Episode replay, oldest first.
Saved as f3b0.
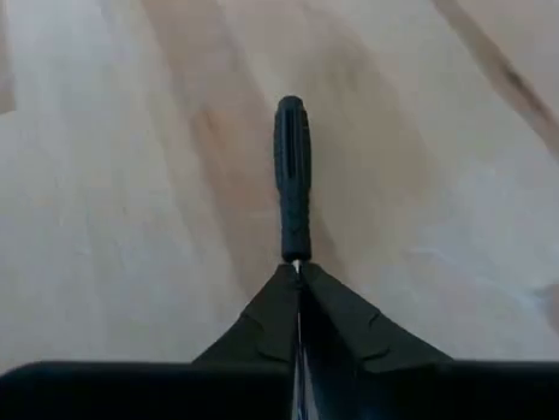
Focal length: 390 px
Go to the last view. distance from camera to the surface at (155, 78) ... 142 millimeters
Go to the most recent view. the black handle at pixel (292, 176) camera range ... 116 millimeters
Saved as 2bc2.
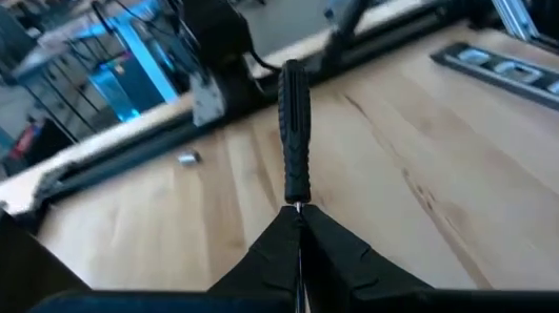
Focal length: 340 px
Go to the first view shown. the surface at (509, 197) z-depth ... 120 millimeters
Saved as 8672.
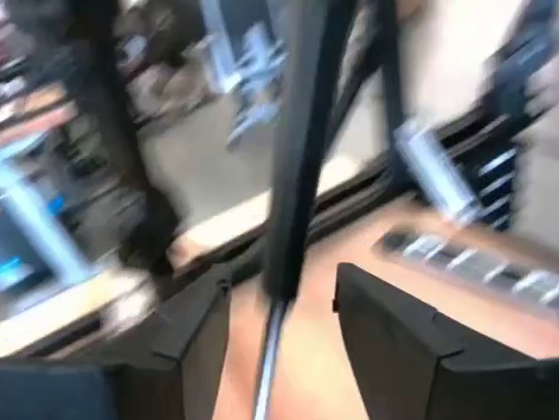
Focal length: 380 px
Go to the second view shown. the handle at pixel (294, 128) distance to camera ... 115 millimeters
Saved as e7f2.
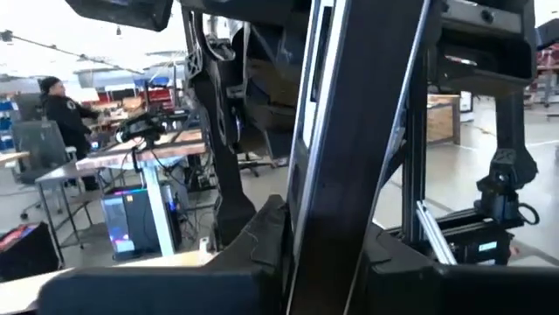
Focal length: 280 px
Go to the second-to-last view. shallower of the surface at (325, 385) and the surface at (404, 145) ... The surface at (325, 385)
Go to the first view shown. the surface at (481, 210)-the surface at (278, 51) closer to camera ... The surface at (481, 210)
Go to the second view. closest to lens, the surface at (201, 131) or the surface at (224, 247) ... The surface at (224, 247)
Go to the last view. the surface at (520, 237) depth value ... 1909 millimeters
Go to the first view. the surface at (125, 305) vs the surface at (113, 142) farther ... The surface at (113, 142)
